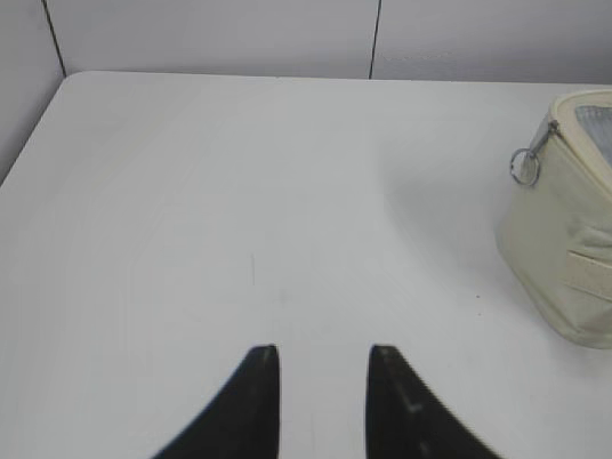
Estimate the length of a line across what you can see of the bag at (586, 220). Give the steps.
Actual size ≈ 19.5 cm
Edge pixels: (586, 93), (586, 345)
Apparent size = 345 − 93 = 252 px
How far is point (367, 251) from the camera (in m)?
0.507
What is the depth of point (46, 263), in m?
0.476
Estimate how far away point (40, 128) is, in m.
0.609
